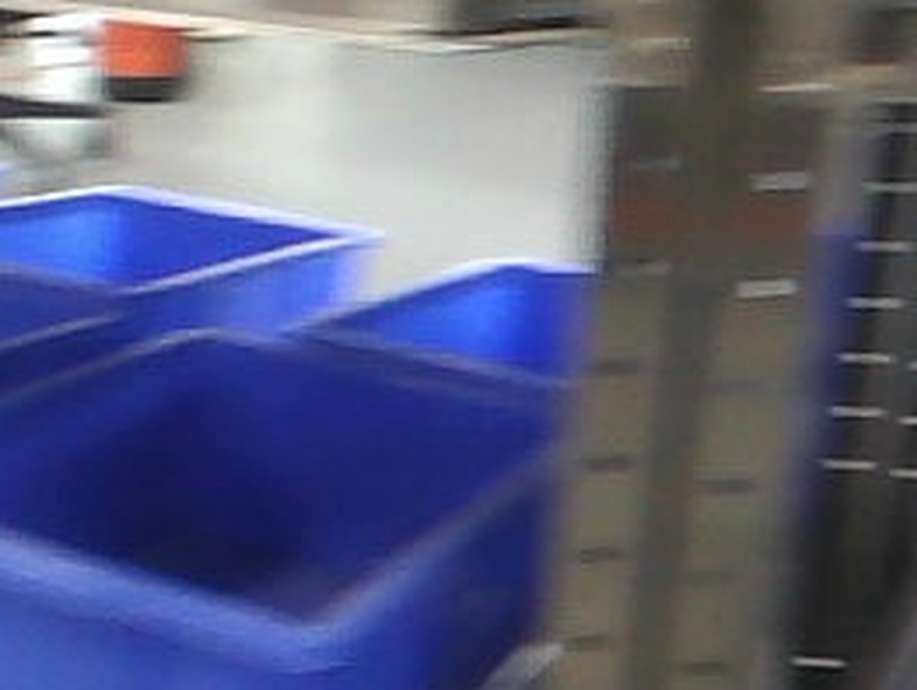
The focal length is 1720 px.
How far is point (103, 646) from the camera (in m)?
0.965
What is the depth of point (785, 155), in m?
0.754
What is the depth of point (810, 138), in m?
0.749
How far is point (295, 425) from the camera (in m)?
1.388
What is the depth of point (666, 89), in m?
0.763
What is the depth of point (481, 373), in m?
1.306
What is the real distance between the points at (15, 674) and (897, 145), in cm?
55.7
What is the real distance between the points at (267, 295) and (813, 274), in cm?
82.5
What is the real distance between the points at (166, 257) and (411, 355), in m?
0.677
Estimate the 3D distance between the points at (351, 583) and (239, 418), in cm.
16.0
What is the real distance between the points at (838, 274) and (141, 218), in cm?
124.6
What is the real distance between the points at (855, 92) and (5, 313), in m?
0.926
